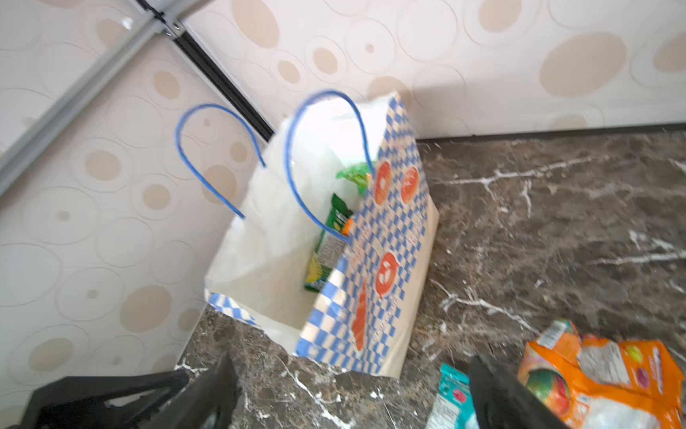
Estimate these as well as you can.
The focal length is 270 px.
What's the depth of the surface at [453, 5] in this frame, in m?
Approximately 0.411 m.
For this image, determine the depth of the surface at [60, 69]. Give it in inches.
20.3 in or so.
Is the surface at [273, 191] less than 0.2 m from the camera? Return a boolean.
false
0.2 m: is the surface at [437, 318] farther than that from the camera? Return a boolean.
true
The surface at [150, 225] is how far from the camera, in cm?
Around 64.7 cm.
